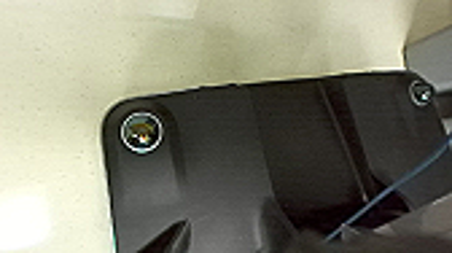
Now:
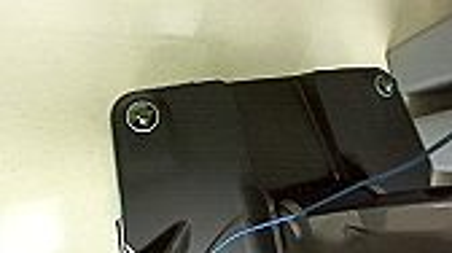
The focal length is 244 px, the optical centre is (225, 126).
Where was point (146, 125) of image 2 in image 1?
[146, 143]
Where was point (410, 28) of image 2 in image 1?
[429, 22]
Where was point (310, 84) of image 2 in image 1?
[337, 89]
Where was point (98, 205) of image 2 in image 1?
[86, 219]
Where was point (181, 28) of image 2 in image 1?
[183, 13]
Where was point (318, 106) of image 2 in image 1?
[347, 116]
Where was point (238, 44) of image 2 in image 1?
[246, 34]
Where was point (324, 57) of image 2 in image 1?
[338, 53]
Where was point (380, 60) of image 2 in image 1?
[397, 56]
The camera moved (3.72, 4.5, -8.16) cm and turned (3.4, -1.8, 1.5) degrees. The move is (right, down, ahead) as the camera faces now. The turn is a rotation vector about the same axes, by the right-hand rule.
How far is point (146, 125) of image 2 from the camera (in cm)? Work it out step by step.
Match in image 1: (146, 143)
Lens distortion: small
Corrected for the turn = (146, 143) rotated by (-3.4, 1.8, -1.5) degrees = (155, 159)
Shift in y = 159 - 125 = 34 px
Pixels from centre = 159 - 126 = 33 px
Depth = (focal length · move down - pixels from centre · move ahead) / shift = (244 · 4.5 - 33 · (-8.16)) / 34 = (1098 - (-269.28)) / 34 = 1367.28 / 34 = 40.2 cm
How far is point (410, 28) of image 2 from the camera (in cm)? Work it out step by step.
Match in image 1: (429, 22)
Lens distortion: small
Corrected for the turn = (429, 22) rotated by (-3.4, 1.8, -1.5) degrees = (435, 31)
Shift in x = 435 - 410 = 25 px
Pixels from centre = 435 - 225 = 210 px
Depth = (focal length · move right - pixels from centre · move ahead) / shift = (244 · 3.72 - 210 · (-8.16)) / 25 = (907.68 - (-1713.6)) / 25 = 2621.28 / 25 = 104.9 cm
